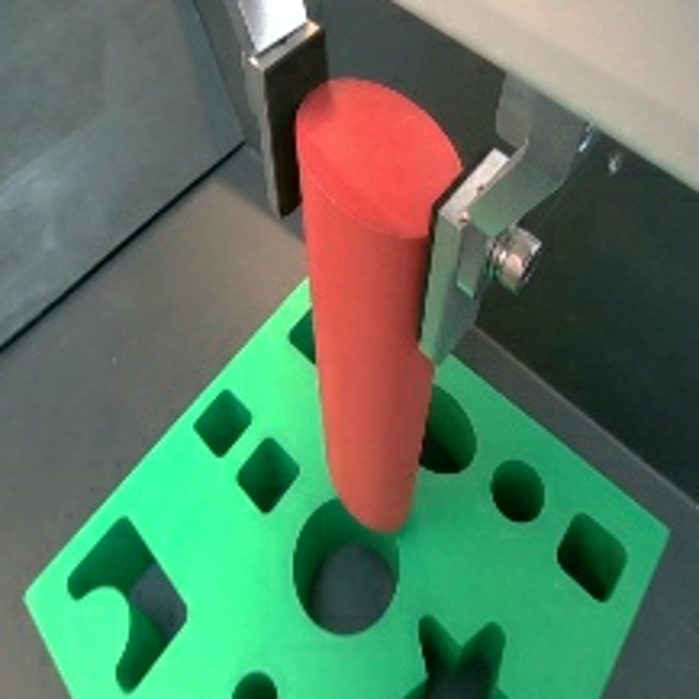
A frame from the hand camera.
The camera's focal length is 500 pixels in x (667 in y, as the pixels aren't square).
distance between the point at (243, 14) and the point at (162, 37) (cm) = 41
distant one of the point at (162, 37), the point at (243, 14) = point at (162, 37)
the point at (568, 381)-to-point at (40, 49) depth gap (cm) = 9
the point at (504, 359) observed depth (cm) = 36
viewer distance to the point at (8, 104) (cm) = 41
